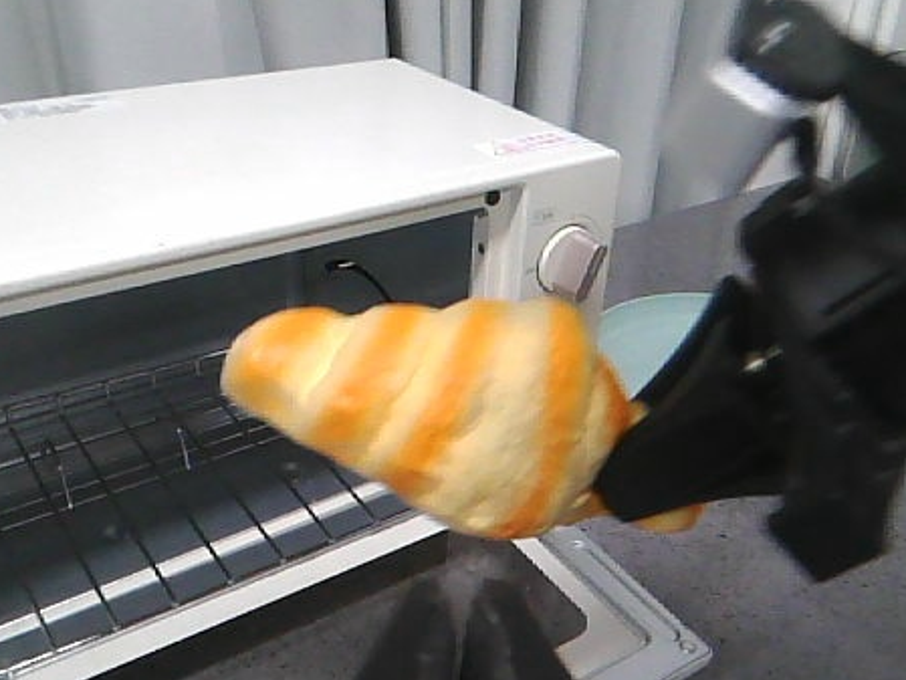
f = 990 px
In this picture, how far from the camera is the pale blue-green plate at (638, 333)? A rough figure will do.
28 inches.

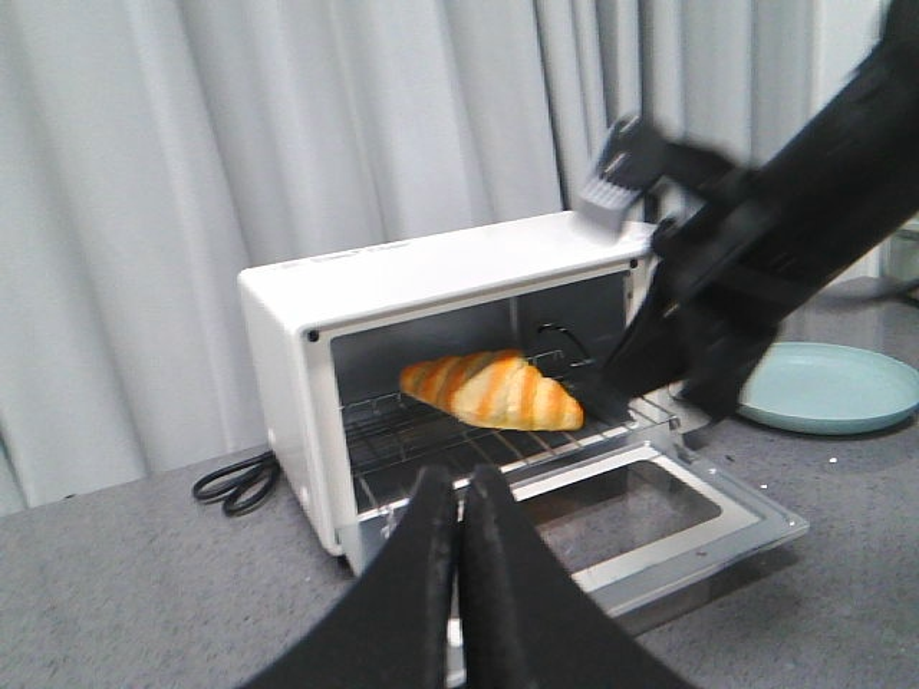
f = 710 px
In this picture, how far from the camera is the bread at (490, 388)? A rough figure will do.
21 inches.

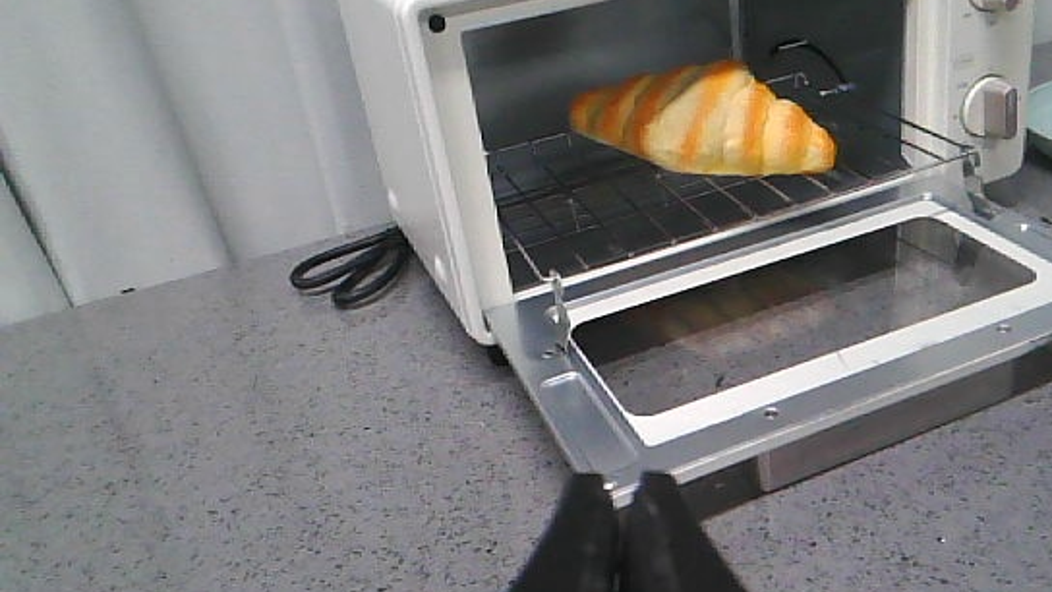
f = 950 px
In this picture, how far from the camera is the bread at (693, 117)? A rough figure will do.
20 inches.

